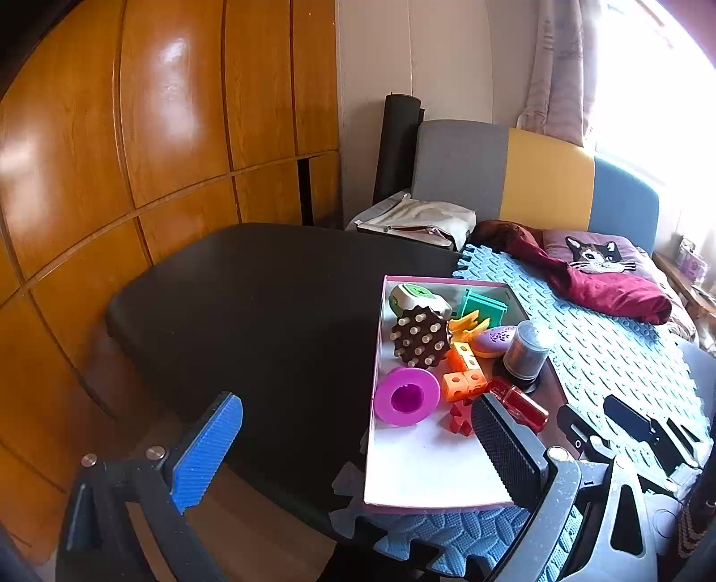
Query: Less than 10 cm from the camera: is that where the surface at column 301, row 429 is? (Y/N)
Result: N
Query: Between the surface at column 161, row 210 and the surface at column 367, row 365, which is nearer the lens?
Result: the surface at column 367, row 365
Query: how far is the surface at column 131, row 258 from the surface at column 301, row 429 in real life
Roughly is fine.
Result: around 71 cm
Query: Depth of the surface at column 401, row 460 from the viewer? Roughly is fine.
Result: around 20 cm
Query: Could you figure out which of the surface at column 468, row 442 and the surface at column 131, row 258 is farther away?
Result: the surface at column 131, row 258
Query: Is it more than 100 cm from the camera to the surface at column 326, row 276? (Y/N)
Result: N
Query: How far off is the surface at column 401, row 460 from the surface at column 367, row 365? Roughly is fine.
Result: around 13 cm
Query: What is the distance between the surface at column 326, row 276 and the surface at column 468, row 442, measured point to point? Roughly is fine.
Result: around 37 cm
